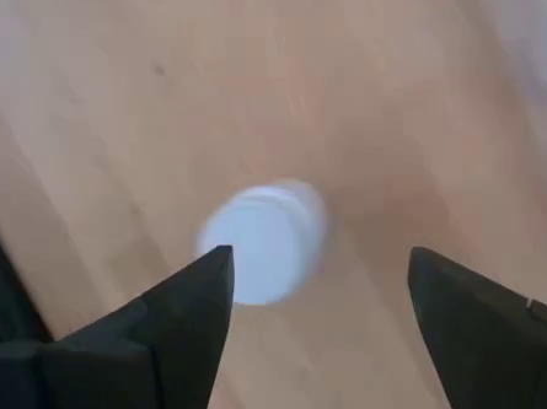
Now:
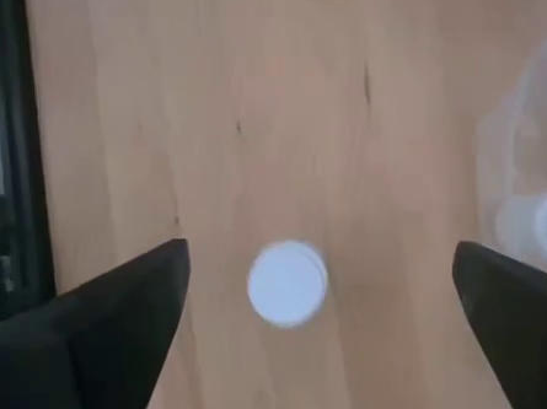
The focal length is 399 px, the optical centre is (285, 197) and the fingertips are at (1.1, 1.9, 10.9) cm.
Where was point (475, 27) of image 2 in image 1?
out of view
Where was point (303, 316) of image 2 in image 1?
[287, 284]
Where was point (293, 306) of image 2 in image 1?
[271, 276]
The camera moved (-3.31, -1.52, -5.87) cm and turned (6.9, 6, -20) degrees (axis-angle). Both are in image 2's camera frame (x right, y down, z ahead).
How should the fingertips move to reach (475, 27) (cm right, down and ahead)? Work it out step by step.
Match in image 1: out of view, so can't triangulate
Depth ≈ 24.8 cm
Right of the camera ≈ 11.9 cm
Down from the camera ≈ -10.7 cm
From the fingertips = (right, down, depth) − fingertips = (11.9, -10.7, 24.8) − (1.1, 1.9, 10.9) = (10.8, -12.6, 13.9) cm
Would the fingertips close on that exact spot? no
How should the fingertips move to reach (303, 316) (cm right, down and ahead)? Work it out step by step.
Match in image 1: (287, 284)
Lens distortion: small
With the camera's turn undone = (287, 284) rotated by (-6.9, -6, 20) degrees = (205, 324)
Shift in x = 205 − 303 = -98 px
Pixels from centre = 205 − 285 = -80 px
Depth = (focal length × move right − pixels from centre × move ahead) / shift = (399 × (-3.31) − (-80) × (-5.87)) / (-98) = (-1320.69 − 469.6) / (-98) = -1790.29 / (-98) = 18.3 cm
Right of the camera = (x − centre x) × depth / focal length = (303 − 285) × 18.3 / 399 = 0.8 cm
Down from the camera = (y − centre y) × depth / focal length = (316 − 197) × 18.3 / 399 = 5.5 cm
From the fingertips = (right, down, depth) − fingertips = (0.8, 5.5, 18.3) − (1.1, 1.9, 10.9) = (-0.3, 3.6, 7.4) cm
Would the fingertips close on that exact spot? no
